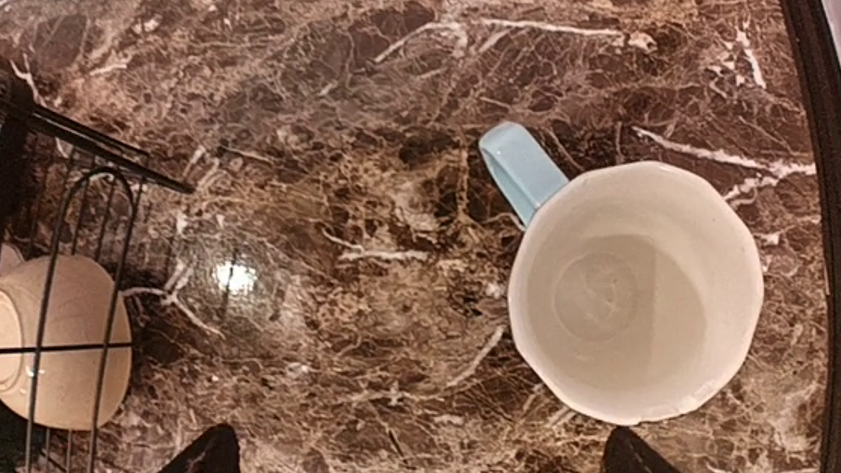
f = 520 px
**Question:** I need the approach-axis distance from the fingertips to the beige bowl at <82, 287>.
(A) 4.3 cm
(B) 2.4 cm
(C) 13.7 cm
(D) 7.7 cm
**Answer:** C

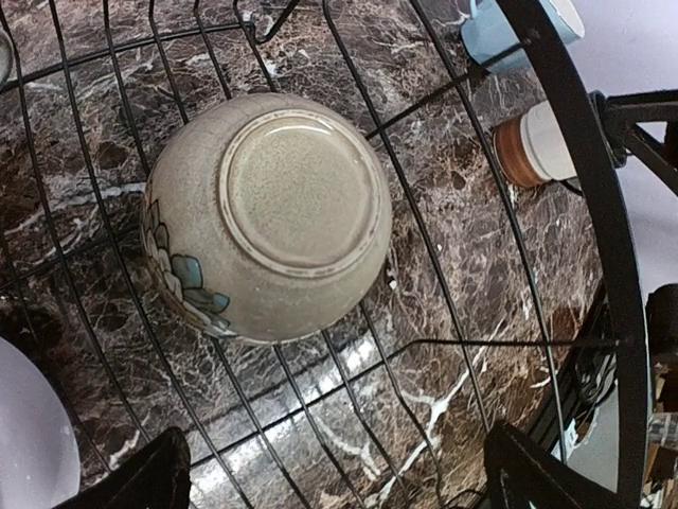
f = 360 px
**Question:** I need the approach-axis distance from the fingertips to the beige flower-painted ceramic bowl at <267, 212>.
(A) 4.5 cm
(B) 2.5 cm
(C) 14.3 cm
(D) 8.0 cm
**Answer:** A

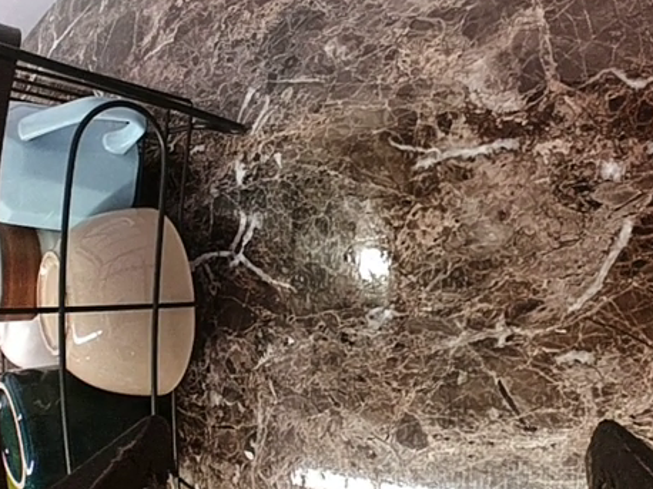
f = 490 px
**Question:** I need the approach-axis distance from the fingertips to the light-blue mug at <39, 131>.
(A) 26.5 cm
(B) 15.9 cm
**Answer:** B

